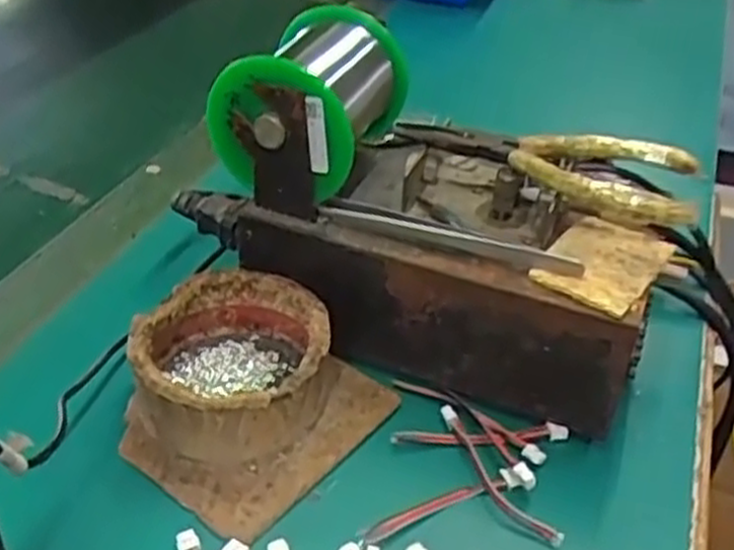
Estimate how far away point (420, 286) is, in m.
0.334
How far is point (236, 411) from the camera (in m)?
0.335
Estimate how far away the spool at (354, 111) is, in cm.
37.9
